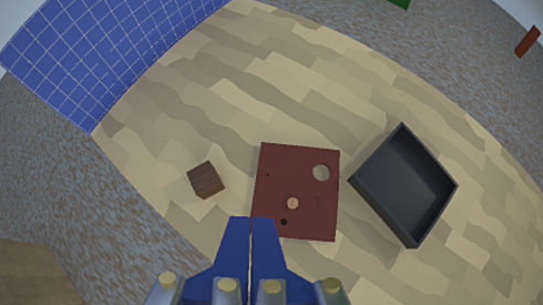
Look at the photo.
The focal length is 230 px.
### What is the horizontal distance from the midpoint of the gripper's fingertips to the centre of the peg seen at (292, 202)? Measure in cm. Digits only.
7

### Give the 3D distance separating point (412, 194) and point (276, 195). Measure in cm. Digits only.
26

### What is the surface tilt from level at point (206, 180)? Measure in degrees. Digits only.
1

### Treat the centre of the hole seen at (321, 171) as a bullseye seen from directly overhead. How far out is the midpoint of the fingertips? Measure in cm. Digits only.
15

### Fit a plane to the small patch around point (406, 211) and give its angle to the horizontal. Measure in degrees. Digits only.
0

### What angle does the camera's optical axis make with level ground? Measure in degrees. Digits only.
68

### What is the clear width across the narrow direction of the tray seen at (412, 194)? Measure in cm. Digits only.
14

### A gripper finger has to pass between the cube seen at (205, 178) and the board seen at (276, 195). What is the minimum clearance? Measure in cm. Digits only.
5

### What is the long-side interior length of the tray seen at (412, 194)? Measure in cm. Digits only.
16

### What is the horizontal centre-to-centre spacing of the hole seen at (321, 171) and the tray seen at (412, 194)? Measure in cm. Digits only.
16

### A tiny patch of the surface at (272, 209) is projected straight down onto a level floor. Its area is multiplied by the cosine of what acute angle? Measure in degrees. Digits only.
0

